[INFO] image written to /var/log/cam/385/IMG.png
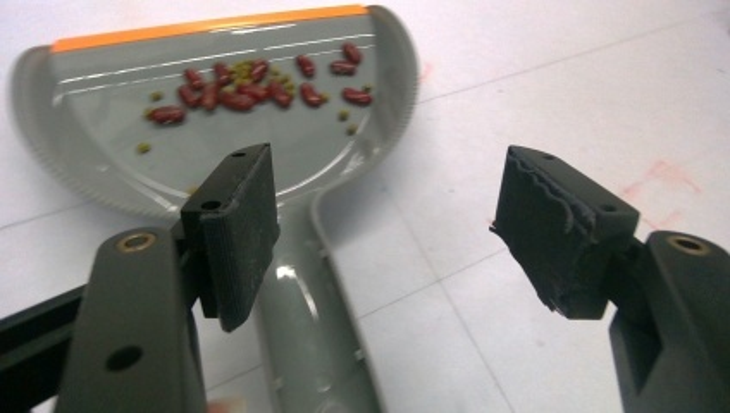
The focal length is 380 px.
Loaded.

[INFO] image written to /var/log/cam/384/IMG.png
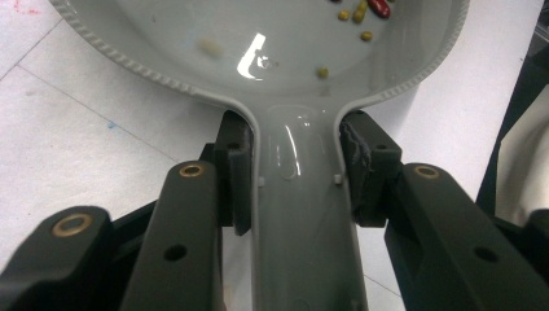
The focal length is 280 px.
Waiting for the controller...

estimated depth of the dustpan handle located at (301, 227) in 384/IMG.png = 8 centimeters
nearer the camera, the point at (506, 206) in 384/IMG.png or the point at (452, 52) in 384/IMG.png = The point at (452, 52) in 384/IMG.png
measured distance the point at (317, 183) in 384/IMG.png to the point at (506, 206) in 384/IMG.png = 22 centimeters
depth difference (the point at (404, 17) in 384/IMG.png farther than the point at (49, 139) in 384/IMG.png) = 2 centimeters
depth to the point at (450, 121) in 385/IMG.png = 20 centimeters
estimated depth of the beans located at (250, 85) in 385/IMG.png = 20 centimeters
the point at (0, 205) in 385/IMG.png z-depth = 15 centimeters
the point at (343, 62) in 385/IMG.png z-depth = 21 centimeters
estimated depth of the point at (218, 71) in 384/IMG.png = 11 centimeters
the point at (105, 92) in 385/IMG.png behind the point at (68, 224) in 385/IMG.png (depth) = 3 centimeters
